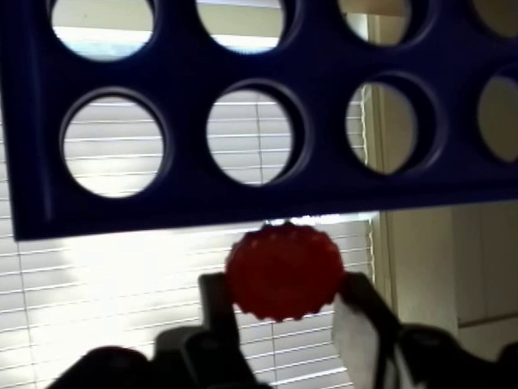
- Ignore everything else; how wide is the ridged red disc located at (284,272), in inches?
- I'd estimate 1.2 in.
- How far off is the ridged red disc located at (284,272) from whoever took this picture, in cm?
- I'd say 15.5 cm.
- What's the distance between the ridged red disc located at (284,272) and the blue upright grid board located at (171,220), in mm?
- Roughly 31 mm in a straight line.
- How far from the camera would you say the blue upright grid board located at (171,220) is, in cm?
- Its depth is about 15.4 cm.
